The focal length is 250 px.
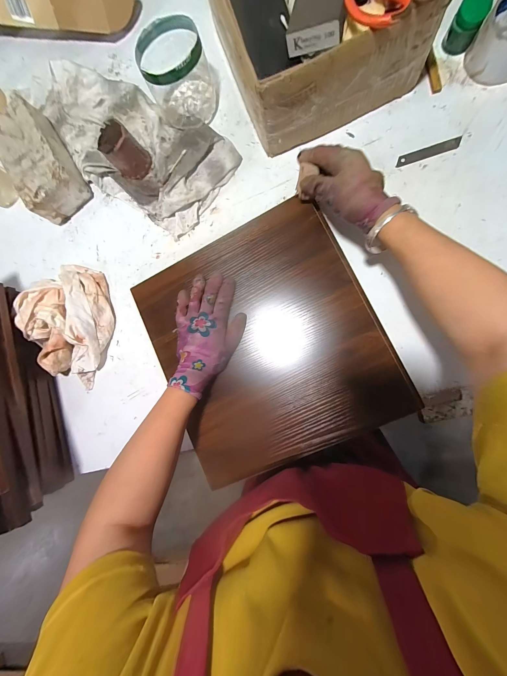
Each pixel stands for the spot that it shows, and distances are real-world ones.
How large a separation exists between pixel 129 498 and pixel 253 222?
0.417 meters

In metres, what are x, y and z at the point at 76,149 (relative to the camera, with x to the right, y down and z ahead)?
(-0.354, -0.377, 0.502)

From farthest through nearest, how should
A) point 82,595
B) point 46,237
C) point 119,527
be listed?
point 46,237, point 119,527, point 82,595

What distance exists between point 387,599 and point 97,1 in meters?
0.895

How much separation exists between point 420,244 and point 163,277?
0.377 metres

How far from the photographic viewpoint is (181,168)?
44.2cm

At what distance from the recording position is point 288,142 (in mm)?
413

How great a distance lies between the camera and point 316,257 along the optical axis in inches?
15.51

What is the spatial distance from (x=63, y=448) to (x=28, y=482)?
11.7cm

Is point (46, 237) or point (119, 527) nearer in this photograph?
point (119, 527)

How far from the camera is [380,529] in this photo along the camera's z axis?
194 millimetres

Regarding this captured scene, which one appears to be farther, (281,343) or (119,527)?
(281,343)

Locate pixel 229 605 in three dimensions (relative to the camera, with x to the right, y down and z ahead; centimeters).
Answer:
(-1.8, 19.5, 18.3)

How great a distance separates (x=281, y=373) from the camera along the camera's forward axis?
0.402 meters

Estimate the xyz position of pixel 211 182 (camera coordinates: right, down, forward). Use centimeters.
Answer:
(-7.3, -27.4, 44.1)

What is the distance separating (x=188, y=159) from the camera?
1.449ft

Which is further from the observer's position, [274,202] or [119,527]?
[274,202]

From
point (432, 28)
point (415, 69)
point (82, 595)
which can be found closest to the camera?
point (82, 595)

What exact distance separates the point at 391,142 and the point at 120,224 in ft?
1.633

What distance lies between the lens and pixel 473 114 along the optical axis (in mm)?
386

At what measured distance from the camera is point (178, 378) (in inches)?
14.63

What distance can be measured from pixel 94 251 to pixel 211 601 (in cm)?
55.9

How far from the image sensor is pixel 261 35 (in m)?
0.409
